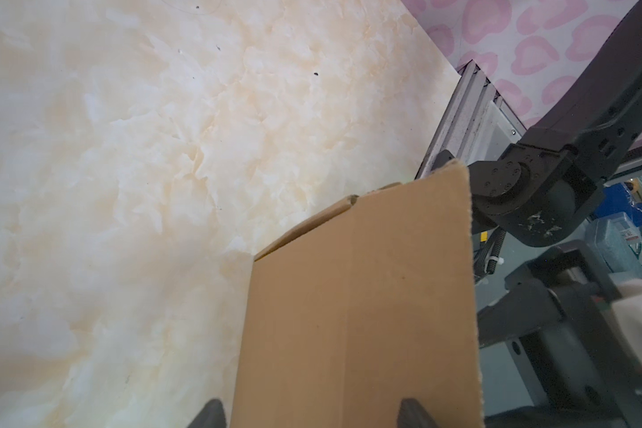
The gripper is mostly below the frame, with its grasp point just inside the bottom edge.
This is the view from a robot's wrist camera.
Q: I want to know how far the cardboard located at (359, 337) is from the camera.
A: 122 mm
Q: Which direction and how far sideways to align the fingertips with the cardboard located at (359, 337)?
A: 19 mm right
